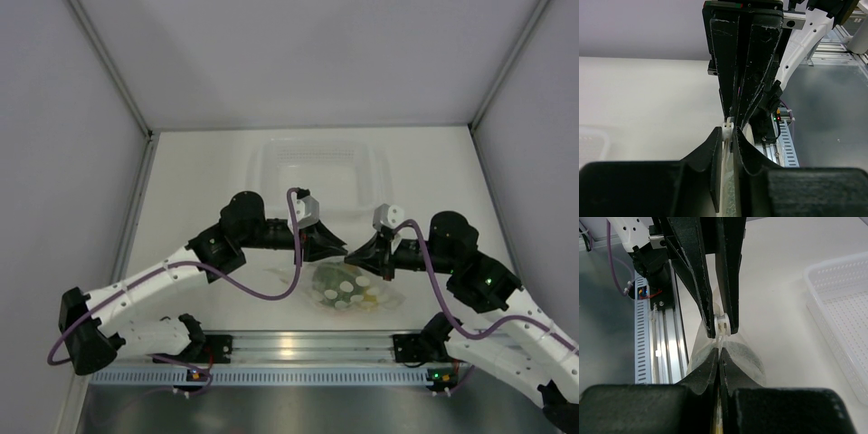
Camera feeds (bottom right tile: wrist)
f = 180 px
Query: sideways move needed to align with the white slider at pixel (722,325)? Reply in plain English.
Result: The off-center distance of the white slider at pixel (722,325) from the gripper centerline is 0.003 m right.
